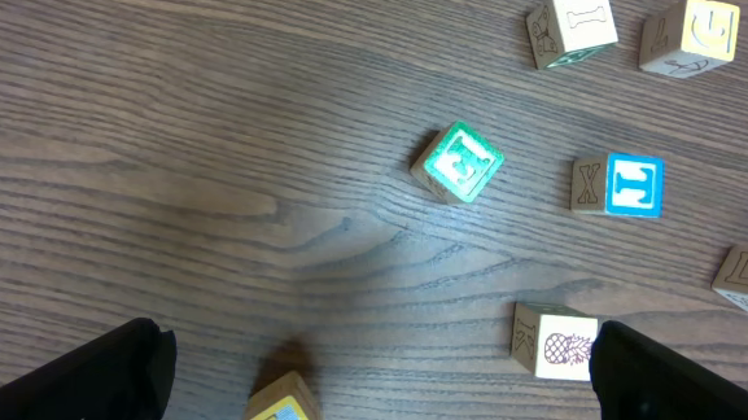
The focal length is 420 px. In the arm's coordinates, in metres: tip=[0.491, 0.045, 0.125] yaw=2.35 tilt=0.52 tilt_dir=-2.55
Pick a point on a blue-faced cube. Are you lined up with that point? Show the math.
Blue-faced cube: at (616, 179)
Going straight down, the gripper lands at: (339, 274)
Error right in the image: about 0.136 m
Error up in the image: about 0.050 m
Image right, in the arm's axes = (cos(yaw), sin(yaw)) = (cos(2.35), sin(2.35)) = (-0.703, 0.711)
Image up, in the arm's axes = (-sin(yaw), cos(yaw)) = (-0.711, -0.703)
Move = error right * image right + error up * image up = 0.136 * (-0.703, 0.711) + 0.050 * (-0.711, -0.703) = (-0.131, 0.062) m
Goal = tip + move = (0.491, 0.045) + (-0.131, 0.062) = (0.360, 0.107) m
Length of the move = sqrt((-0.131)^2 + 0.062^2) = 0.145 m
Lined up (within 0.02 m)? 0.145 >= 0.02, so no
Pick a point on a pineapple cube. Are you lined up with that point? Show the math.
Pineapple cube: at (555, 331)
Going straight down, the gripper lands at: (339, 274)
Error right in the image: about 0.104 m
Error up in the image: about -0.024 m
Image right, in the arm's axes = (cos(yaw), sin(yaw)) = (cos(2.35), sin(2.35)) = (-0.703, 0.711)
Image up, in the arm's axes = (-sin(yaw), cos(yaw)) = (-0.711, -0.703)
Move = error right * image right + error up * image up = 0.104 * (-0.703, 0.711) + (-0.024) * (-0.711, -0.703) = (-0.056, 0.091) m
Goal = tip + move = (0.491, 0.045) + (-0.056, 0.091) = (0.435, 0.136) m
Length of the move = sqrt((-0.056)^2 + 0.091^2) = 0.107 m
Lined up (within 0.02 m)? 0.107 >= 0.02, so no
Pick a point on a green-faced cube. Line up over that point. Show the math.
Green-faced cube: at (460, 161)
Going straight down, the gripper lands at: (339, 274)
Error right in the image: about 0.056 m
Error up in the image: about 0.057 m
Image right, in the arm's axes = (cos(yaw), sin(yaw)) = (cos(2.35), sin(2.35)) = (-0.703, 0.711)
Image up, in the arm's axes = (-sin(yaw), cos(yaw)) = (-0.711, -0.703)
Move = error right * image right + error up * image up = 0.056 * (-0.703, 0.711) + 0.057 * (-0.711, -0.703) = (-0.080, 0.000) m
Goal = tip + move = (0.491, 0.045) + (-0.080, 0.000) = (0.411, 0.045) m
Length of the move = sqrt((-0.080)^2 + 0.000^2) = 0.080 m
Lined up before the move (within 0.02 m)? 0.080 >= 0.02, so no
